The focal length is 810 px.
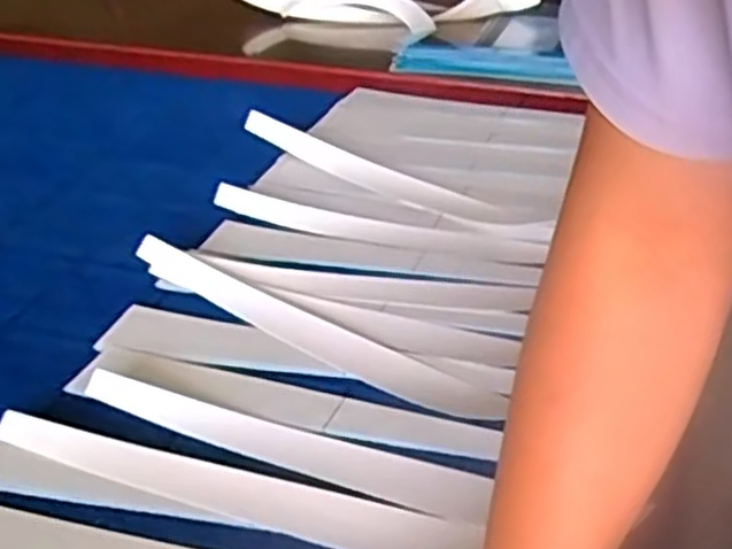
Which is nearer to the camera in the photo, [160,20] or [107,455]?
[107,455]

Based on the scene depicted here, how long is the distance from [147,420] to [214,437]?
51mm

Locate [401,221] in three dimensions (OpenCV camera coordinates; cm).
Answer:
(3.8, -4.9, 80.3)

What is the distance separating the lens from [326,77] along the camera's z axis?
114.9 centimetres

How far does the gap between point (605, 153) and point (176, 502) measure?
35.2 cm

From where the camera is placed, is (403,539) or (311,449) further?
(311,449)

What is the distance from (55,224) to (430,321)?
415 mm

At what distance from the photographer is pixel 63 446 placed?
56.7 cm

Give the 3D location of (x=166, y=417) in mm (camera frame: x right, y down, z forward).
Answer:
(-137, 103, 589)

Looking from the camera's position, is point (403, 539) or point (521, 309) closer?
point (403, 539)

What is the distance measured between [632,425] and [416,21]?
1.105 metres

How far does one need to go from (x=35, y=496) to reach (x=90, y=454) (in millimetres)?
42

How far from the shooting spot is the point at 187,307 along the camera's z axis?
719 millimetres

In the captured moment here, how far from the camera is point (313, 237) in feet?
2.624

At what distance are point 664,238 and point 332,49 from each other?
1090mm

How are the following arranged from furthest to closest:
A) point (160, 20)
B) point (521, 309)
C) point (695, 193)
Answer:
point (160, 20) > point (521, 309) > point (695, 193)

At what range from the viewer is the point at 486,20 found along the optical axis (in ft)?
4.229

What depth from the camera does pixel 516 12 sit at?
4.309 ft

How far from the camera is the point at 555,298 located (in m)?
0.344

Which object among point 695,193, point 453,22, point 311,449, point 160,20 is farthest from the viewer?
point 160,20

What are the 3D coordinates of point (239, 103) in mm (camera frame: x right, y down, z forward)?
(-148, -205, 1091)

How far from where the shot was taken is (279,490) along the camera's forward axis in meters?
0.519

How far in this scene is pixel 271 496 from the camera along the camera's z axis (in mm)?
516
